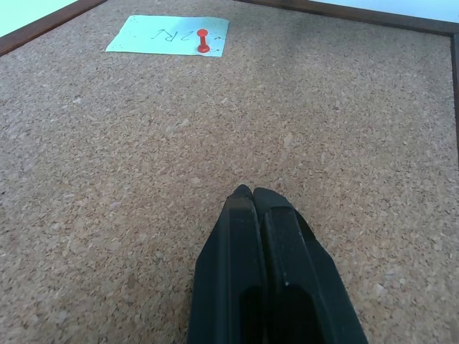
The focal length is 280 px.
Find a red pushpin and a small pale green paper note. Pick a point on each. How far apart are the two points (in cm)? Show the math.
Red pushpin: at (203, 48), depth ≈ 18.0 cm
Small pale green paper note: at (145, 34), depth ≈ 19.4 cm
Offset in the image plane ≈ 4.4 cm
Depth offset = 19.4 - 18.0 = 1.4 cm
Total distance = sqrt(offset in the image plane^2 + depth offset^2) = sqrt(4.4^2 + 1.4^2) = 4.6 cm
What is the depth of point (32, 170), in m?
0.117
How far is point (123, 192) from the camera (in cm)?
11.0
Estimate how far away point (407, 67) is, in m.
0.166
